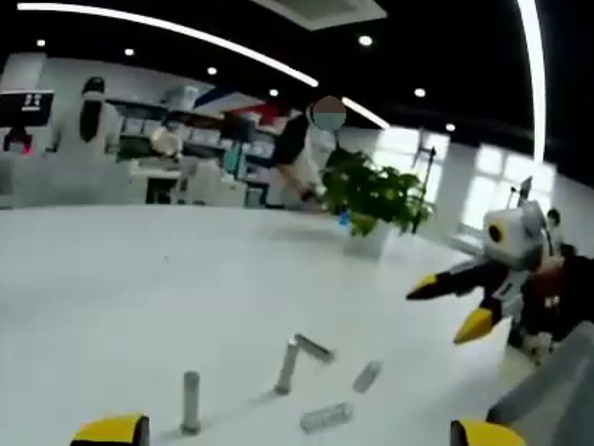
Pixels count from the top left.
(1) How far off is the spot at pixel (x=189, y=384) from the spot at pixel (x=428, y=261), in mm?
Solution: 1172 millimeters.
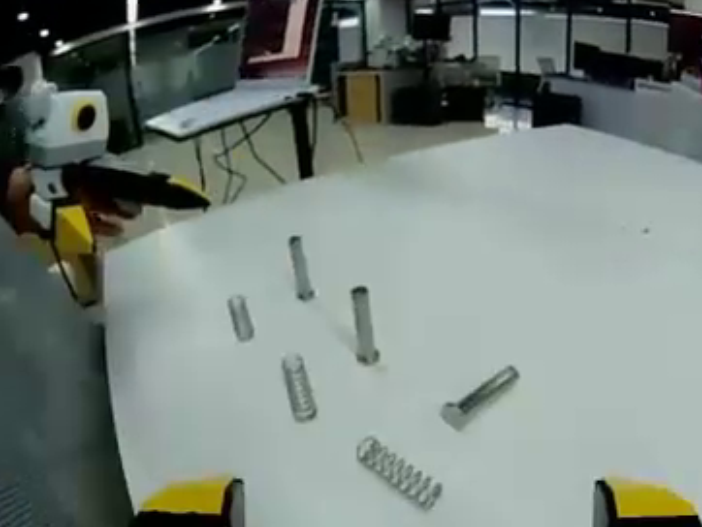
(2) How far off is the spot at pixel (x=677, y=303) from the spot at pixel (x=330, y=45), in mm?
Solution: 5915 millimeters.
